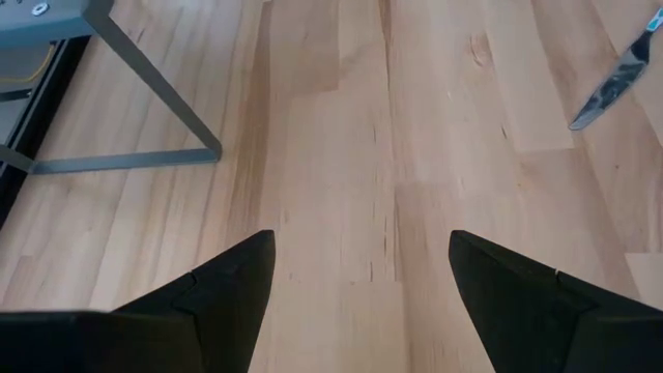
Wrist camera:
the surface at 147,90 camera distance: 37.4 cm.
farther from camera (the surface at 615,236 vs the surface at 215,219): The surface at 215,219.
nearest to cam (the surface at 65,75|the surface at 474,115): The surface at 474,115.
